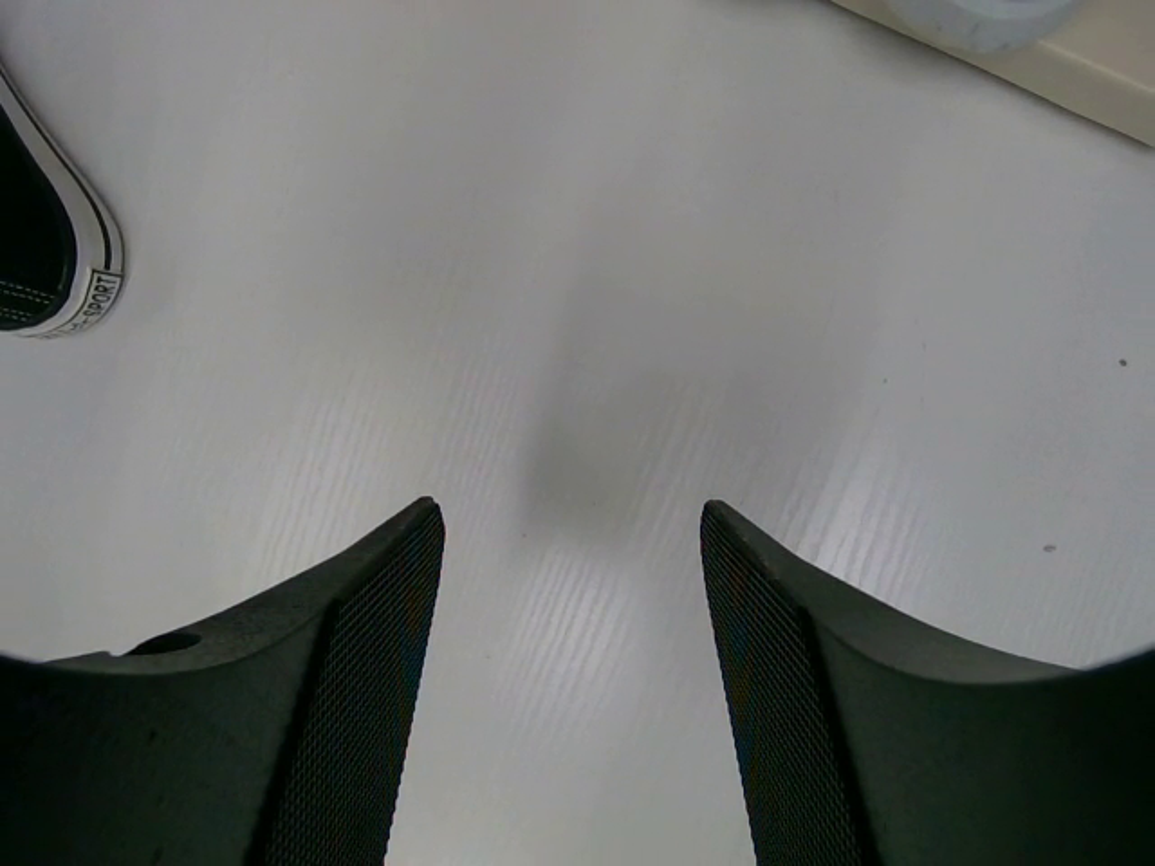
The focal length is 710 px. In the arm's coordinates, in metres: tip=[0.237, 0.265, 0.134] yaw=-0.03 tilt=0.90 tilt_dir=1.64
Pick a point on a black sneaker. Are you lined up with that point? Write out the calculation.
Black sneaker: pixel (62, 251)
Where the gripper would land if it went straight down: (611, 484)
Gap right in the picture ~ -0.203 m
Gap up in the picture ~ 0.085 m
Picture right, in the arm's axes = (cos(yaw), sin(yaw)) = (cos(-0.03), sin(-0.03)) = (1.000, -0.030)
Picture up, in the arm's axes = (-sin(yaw), cos(yaw)) = (0.030, 1.000)
Move = gap right * picture right + gap up * picture up = -0.203 * (1.000, -0.030) + 0.085 * (0.030, 1.000) = (-0.200, 0.091) m
Goal = tip + move = (0.237, 0.265) + (-0.200, 0.091) = (0.037, 0.356) m
Length of the move = sqrt((-0.200)**2 + 0.091**2) = 0.220 m
Lined up (within 0.02 m)? 0.220 >= 0.02, so no
